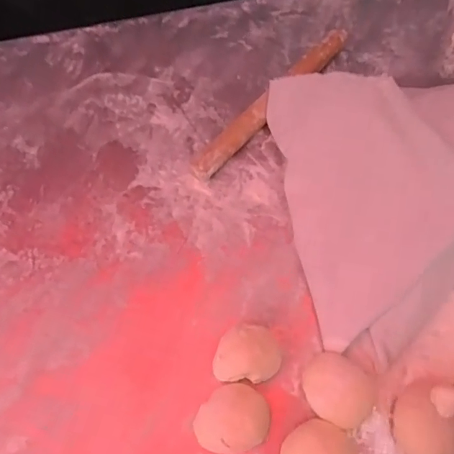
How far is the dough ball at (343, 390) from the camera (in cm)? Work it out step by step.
Opposite edges: (307, 364), (369, 415)
Real size ≈ 7.4 cm
Size in pixels = sqrt((369 - 307)^2 + (415 - 364)^2) = 80 px
Focal length ≈ 460 px
Depth = focal length * real size / size in pixels = 460 * 7.4 / 80 = 42.5 cm
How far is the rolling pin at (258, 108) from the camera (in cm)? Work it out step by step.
Opposite edges: (195, 174), (345, 30)
Real size ≈ 24.4 cm
Size in pixels = sqrt((345 - 195)^2 + (174 - 30)^2) = 208 px
Depth = focal length * real size / size in pixels = 460 * 24.4 / 208 = 54.0 cm
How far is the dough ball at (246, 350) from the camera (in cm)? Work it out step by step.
Opposite edges: (212, 359), (282, 359)
Real size ≈ 6.4 cm
Size in pixels = 282 - 212 = 70 px
Depth = focal length * real size / size in pixels = 460 * 6.4 / 70 = 42.1 cm
